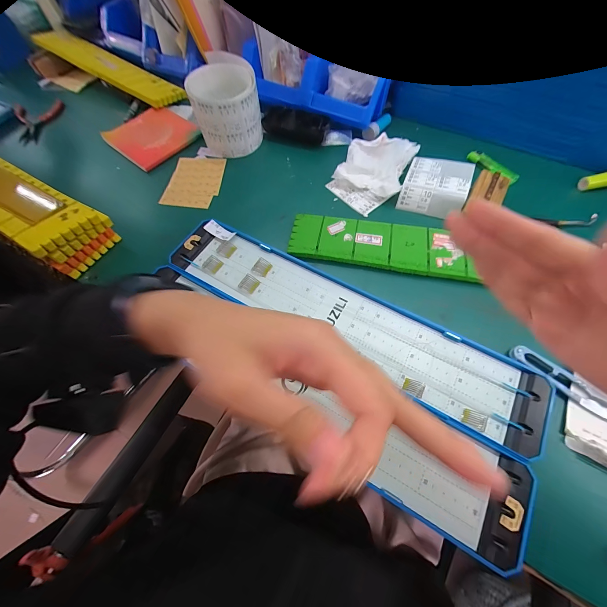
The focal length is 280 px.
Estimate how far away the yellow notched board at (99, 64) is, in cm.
52.6
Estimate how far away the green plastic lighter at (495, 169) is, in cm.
41.9
